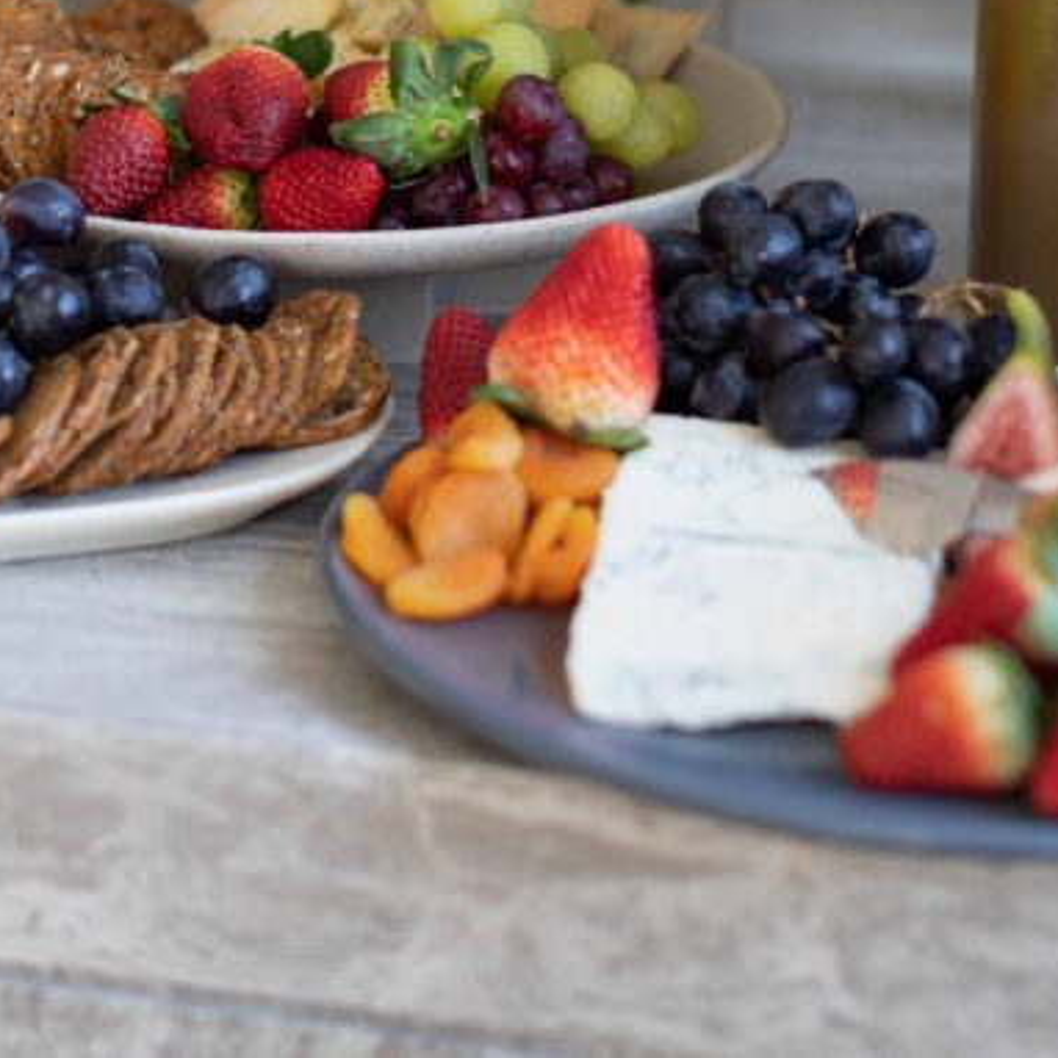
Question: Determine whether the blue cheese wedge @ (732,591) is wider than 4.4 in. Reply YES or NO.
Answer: NO

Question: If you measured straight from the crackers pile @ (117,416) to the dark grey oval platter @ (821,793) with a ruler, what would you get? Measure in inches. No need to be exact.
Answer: 10 in

